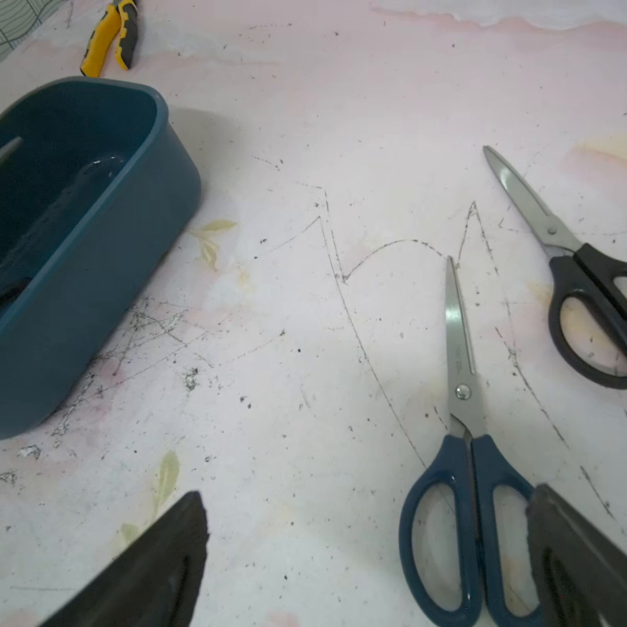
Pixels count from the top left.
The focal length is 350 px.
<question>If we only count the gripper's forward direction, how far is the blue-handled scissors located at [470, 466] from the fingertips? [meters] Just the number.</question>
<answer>0.056</answer>
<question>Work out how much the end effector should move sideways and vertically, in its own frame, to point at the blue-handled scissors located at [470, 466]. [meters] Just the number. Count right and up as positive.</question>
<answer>(0.050, -0.050)</answer>
